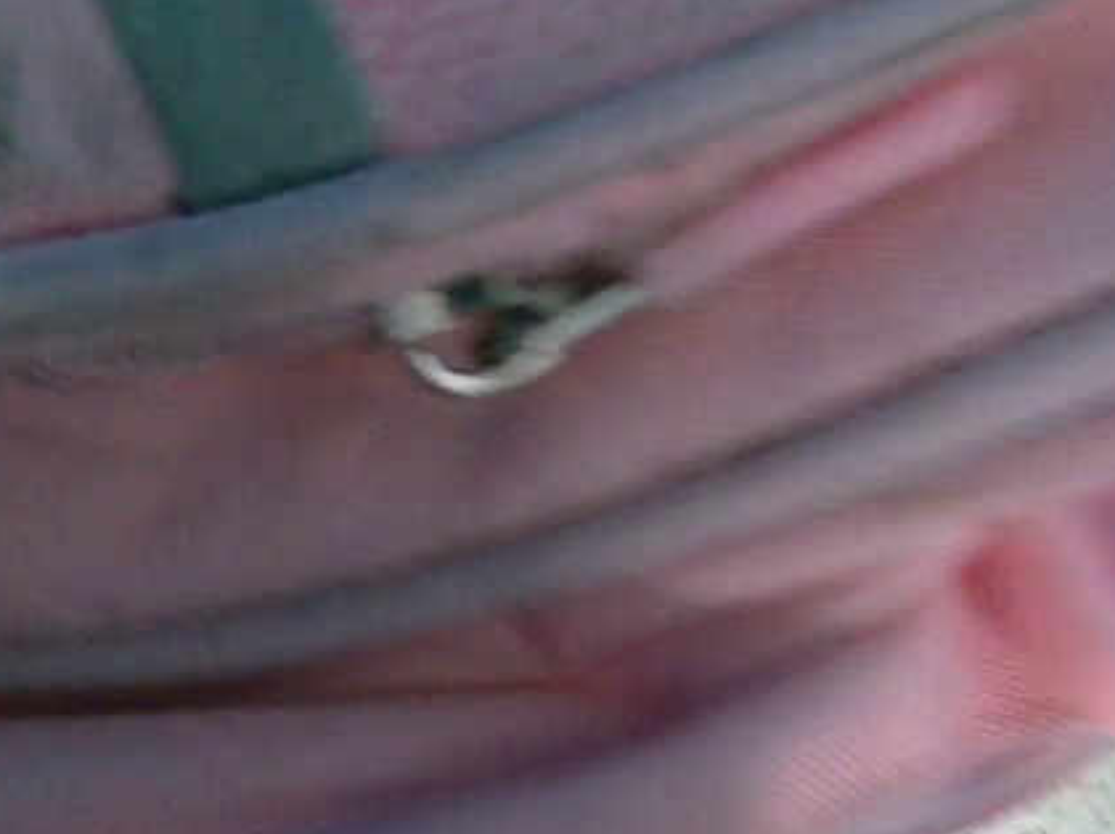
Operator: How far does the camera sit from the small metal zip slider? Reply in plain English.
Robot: It's about 66 mm away.
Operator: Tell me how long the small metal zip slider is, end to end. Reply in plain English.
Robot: My estimate is 16 mm.
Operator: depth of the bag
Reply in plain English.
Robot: Estimated at 68 mm.
